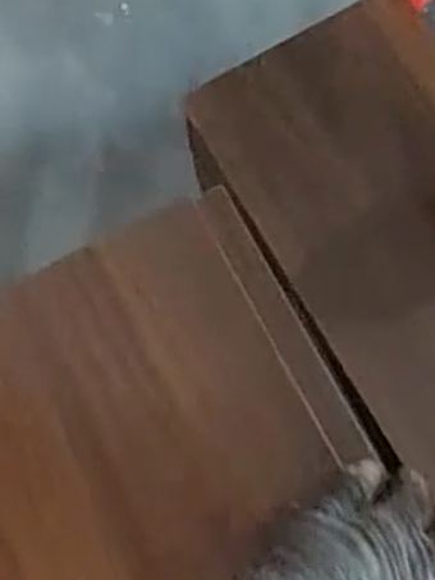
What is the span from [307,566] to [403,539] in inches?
2.49

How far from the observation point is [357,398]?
0.584 meters

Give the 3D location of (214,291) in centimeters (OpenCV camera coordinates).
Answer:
(-0.2, 0.0, 57.1)

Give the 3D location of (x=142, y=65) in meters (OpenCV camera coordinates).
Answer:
(-0.108, -0.324, 1.223)

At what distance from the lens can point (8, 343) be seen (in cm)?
58.5

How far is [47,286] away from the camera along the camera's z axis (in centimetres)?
58.1

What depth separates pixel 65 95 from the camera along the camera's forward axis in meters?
1.236

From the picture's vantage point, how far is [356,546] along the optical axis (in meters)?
0.465

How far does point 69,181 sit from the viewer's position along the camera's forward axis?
1134 mm

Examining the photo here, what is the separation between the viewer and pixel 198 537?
1.814 ft

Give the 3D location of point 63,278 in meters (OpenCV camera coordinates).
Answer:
(-0.103, -0.008, 0.579)

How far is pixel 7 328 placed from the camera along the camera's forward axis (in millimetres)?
585

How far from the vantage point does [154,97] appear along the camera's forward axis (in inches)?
48.75
